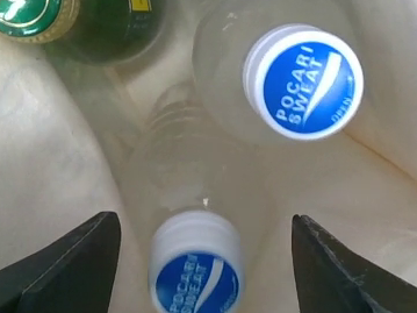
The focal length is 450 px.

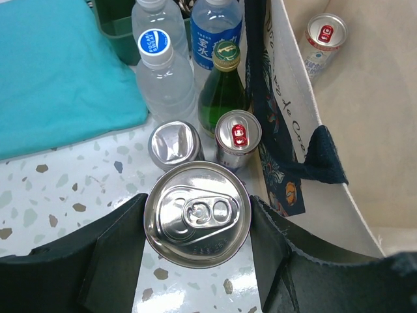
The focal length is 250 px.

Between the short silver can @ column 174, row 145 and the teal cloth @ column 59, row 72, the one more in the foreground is the short silver can.
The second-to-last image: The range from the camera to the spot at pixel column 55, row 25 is 13.4 centimetres.
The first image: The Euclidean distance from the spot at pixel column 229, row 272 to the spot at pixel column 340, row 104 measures 5.8 centimetres.
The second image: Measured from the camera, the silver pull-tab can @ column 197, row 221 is 12.8 centimetres away.
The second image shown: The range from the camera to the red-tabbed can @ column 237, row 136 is 28.1 centimetres.
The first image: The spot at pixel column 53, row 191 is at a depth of 14.2 centimetres.
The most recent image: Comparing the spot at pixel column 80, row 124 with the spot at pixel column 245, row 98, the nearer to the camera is the spot at pixel column 245, row 98.
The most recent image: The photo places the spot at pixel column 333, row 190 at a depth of 16.9 centimetres.
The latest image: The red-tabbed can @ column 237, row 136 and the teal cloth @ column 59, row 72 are 33.8 centimetres apart.
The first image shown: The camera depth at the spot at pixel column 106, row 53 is 20.9 centimetres.
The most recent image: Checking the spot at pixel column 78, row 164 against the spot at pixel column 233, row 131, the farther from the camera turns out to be the spot at pixel column 78, row 164.
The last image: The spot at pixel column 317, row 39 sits 31.6 centimetres from the camera.
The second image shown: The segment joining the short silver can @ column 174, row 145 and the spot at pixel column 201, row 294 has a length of 23.2 centimetres.
